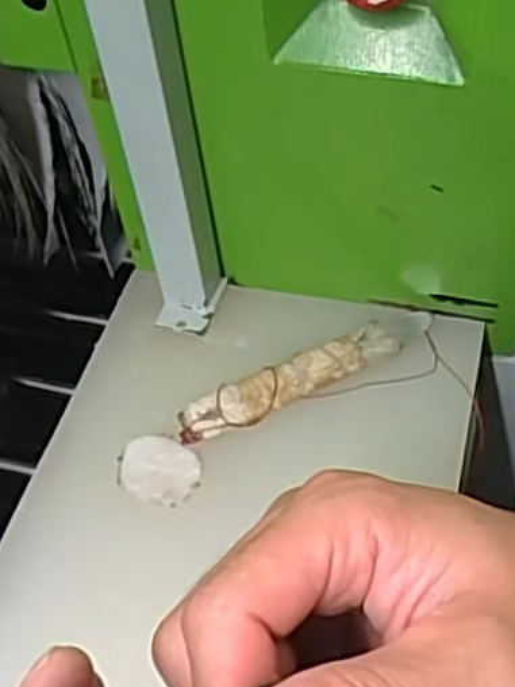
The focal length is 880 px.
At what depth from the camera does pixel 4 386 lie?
2.018 ft

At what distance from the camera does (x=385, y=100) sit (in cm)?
44.4

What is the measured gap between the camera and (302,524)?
0.216m

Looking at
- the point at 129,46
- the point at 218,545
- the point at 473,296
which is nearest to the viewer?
the point at 129,46

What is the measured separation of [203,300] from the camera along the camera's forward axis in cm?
56.6

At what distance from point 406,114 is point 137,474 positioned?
0.243 meters

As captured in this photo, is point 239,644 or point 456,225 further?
point 456,225

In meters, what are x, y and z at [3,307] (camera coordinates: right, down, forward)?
(-0.187, -0.026, 0.658)

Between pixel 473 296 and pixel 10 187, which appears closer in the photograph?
pixel 473 296

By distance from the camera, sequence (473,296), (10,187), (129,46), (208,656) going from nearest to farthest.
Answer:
(208,656) → (129,46) → (473,296) → (10,187)

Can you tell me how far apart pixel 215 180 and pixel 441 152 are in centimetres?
14.0

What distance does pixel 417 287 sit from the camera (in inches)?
21.42

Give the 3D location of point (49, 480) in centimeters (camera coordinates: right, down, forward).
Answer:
(-11.8, 7.8, 50.1)

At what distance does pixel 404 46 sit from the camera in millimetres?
428

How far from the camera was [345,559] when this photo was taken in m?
0.215

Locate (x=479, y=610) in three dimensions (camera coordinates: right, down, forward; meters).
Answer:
(0.053, 0.064, 0.206)

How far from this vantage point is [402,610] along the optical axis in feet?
0.711

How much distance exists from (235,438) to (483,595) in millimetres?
300

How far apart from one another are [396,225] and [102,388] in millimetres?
201

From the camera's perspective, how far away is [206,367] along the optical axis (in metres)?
0.548

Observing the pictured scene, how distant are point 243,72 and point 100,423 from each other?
0.706 ft

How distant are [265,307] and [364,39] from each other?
0.624ft

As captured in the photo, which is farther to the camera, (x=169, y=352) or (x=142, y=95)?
(x=169, y=352)
